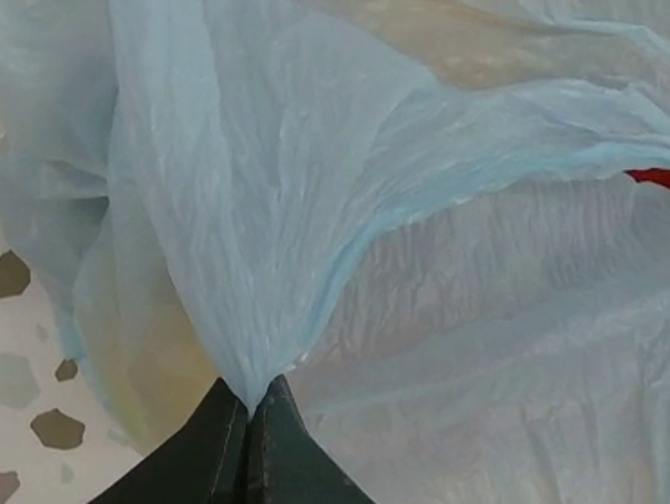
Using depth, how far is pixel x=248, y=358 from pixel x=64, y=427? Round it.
around 0.18 m
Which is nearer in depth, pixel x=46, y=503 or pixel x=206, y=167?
pixel x=206, y=167
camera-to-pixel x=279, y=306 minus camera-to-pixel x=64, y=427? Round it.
around -0.14 m
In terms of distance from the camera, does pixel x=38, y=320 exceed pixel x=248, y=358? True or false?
true
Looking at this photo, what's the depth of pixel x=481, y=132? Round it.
around 0.17 m
